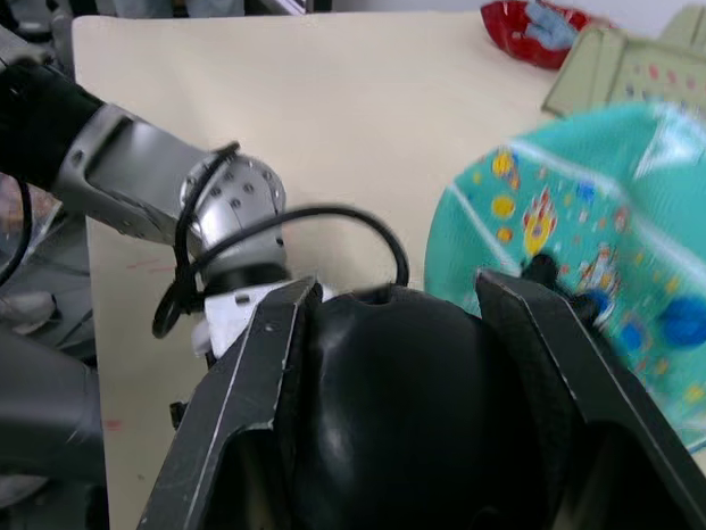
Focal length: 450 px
- From where the camera stands, is the spot at <129, 264> or the spot at <623, 138> closer?
[A] the spot at <129, 264>
[B] the spot at <623, 138>
- B
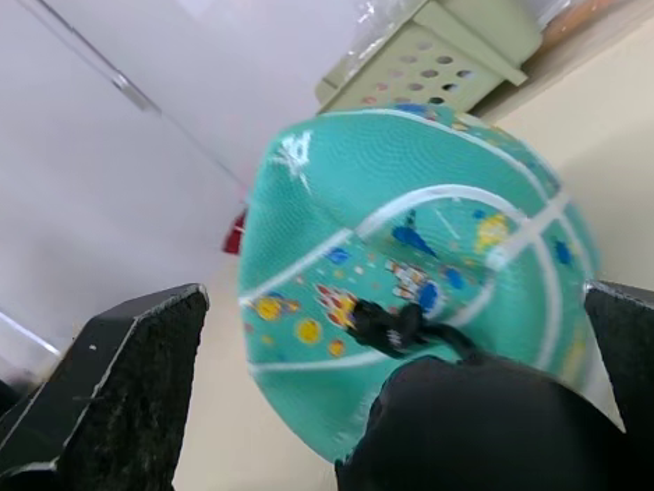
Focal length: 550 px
- From where the camera stands, is the spot at <536, 180> or the spot at <244, 317> closer?
[A] the spot at <536, 180>
[B] the spot at <244, 317>
- A
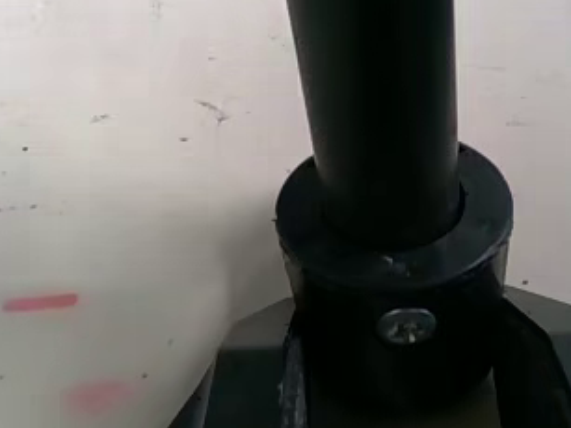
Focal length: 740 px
- From where the camera stands, is the spot at <164, 160> or the spot at <478, 220> closer?
[A] the spot at <478, 220>
[B] the spot at <164, 160>
- A
